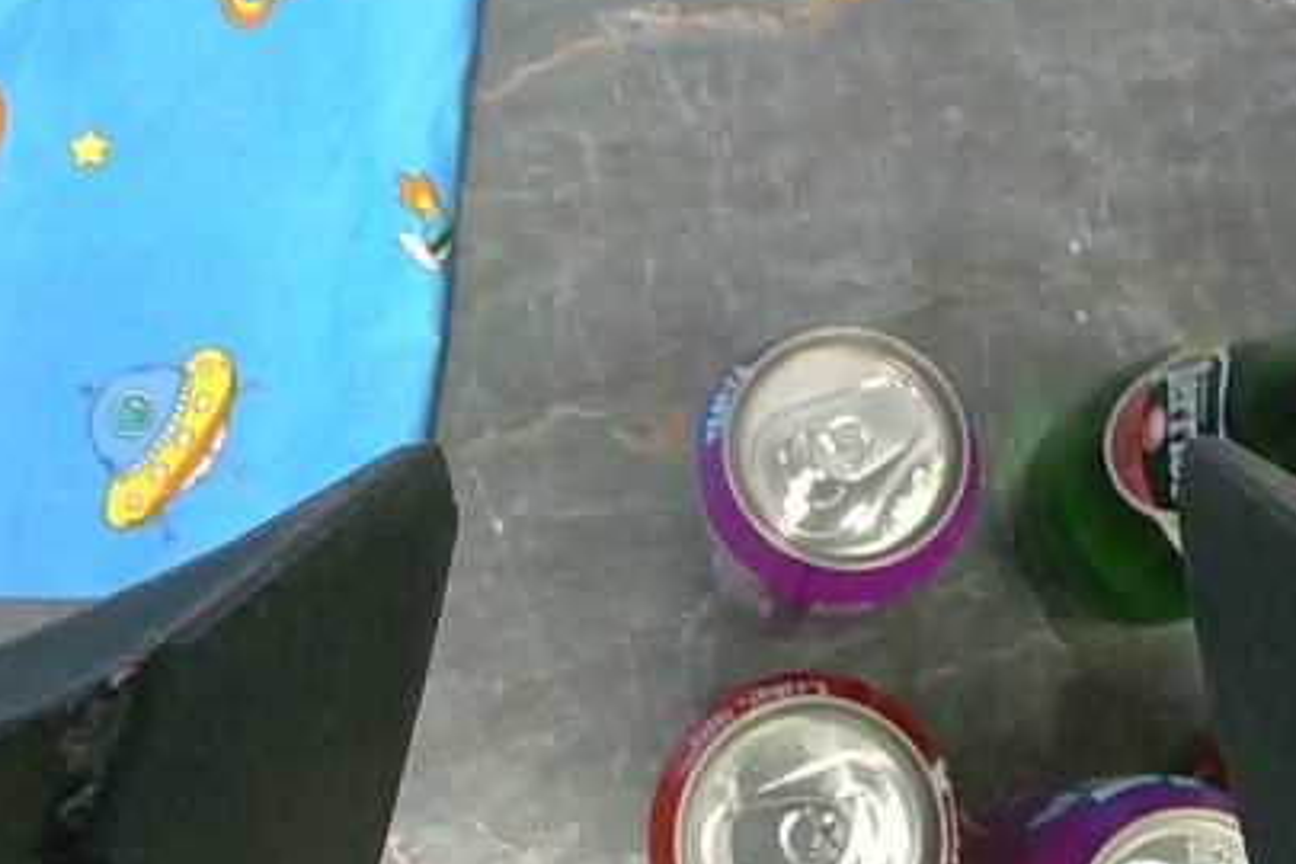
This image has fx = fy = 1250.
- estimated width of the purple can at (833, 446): 6 centimeters.
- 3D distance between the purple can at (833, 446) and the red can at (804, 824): 8 centimeters.
